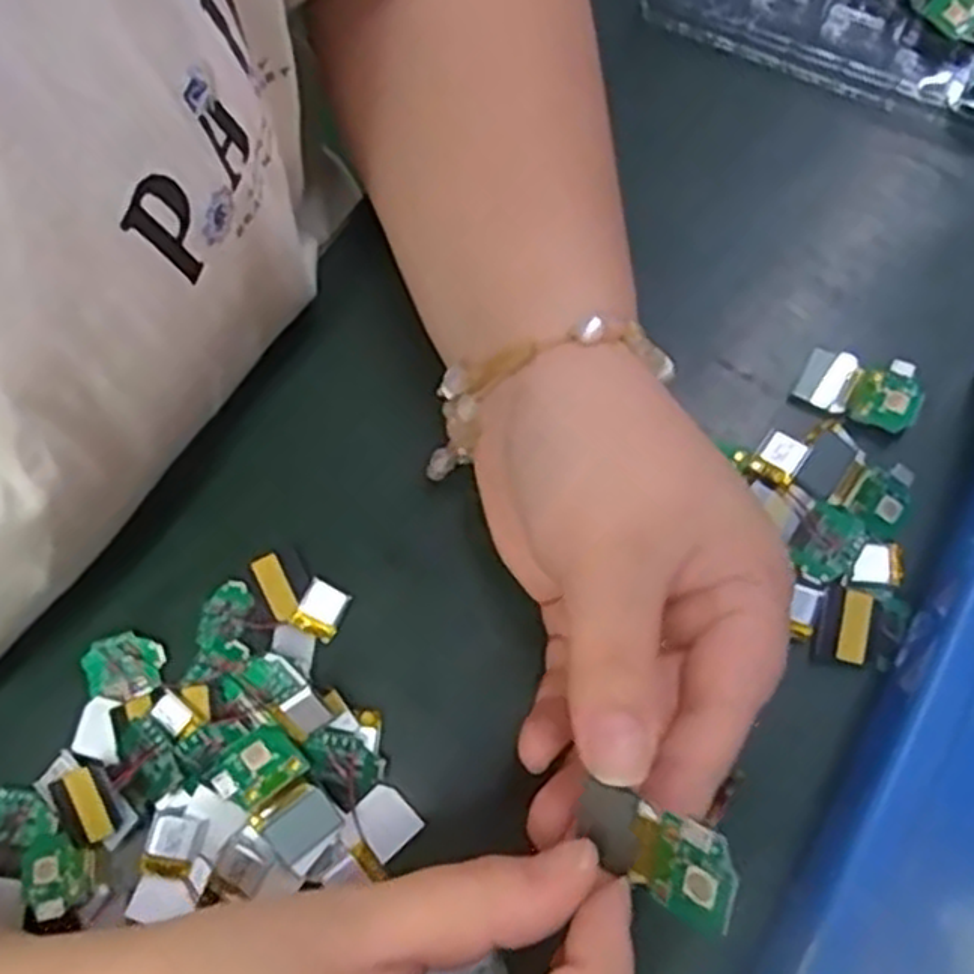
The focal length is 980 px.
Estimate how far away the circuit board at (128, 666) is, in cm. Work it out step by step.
Opposite edges: (80, 662), (166, 662)
True size ≈ 2.8 cm
Size in the image = 166 - 80 = 86 px
Distance = focal length · true size / size in the image = 980 · 2.8 / 86 = 31.9 cm
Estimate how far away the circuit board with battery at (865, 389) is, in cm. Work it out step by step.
Opposite edges: (804, 367), (922, 406)
True size ≈ 4.2 cm
Size in the image = √((922 - 804)² + (406 - 367)²) = 124 px
Distance = focal length · true size / size in the image = 980 · 4.2 / 124 = 33.2 cm
